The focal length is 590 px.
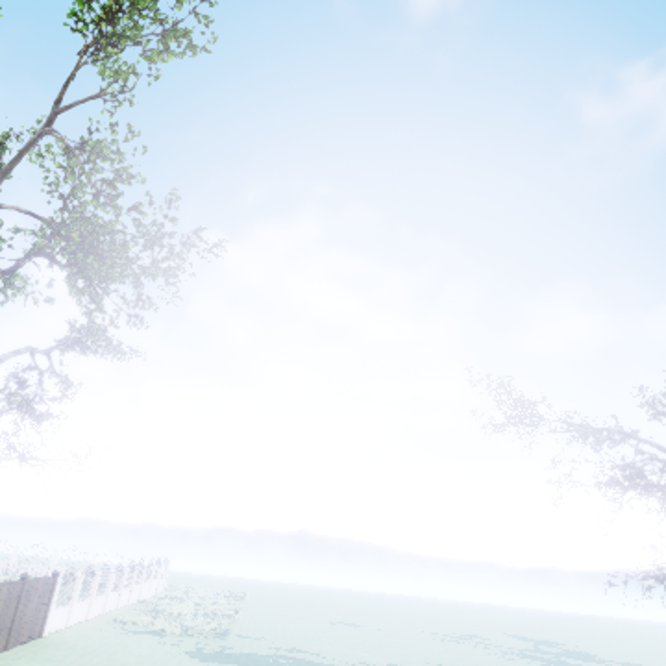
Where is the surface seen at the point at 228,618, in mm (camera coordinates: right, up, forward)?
(-6566, -18841, 38634)

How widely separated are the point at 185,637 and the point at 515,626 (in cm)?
3809

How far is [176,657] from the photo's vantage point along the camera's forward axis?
24050mm

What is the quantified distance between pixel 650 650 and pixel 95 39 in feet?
191

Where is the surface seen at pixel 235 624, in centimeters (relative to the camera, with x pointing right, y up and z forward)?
(-578, -1824, 3664)

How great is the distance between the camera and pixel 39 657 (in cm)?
2131

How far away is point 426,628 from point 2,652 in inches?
1291

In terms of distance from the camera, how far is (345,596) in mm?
70441

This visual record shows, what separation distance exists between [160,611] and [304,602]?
2291 centimetres

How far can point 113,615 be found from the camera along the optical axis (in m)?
34.0

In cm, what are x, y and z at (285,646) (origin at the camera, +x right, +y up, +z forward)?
(-217, -1576, 2917)

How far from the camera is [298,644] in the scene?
3071 cm

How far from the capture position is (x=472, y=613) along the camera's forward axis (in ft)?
215

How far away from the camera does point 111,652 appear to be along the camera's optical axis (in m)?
23.6

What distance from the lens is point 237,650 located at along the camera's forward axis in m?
26.7

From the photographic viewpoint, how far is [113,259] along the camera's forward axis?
3706 cm
